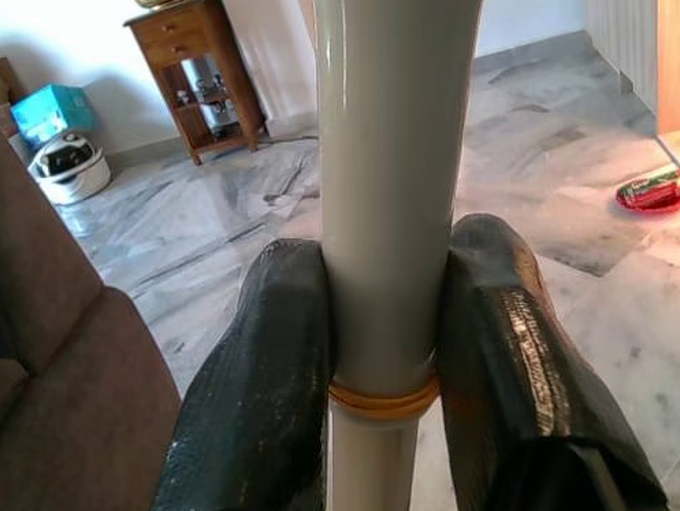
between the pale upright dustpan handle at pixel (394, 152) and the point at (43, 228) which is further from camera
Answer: The point at (43, 228) is more distant.
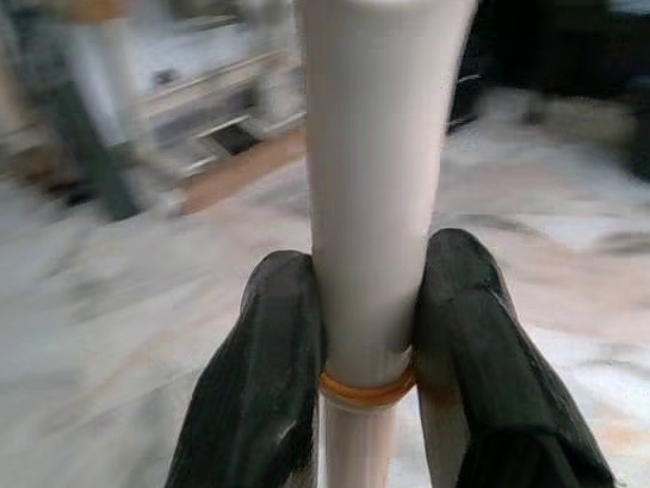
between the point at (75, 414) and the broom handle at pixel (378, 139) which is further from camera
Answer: The point at (75, 414) is more distant.
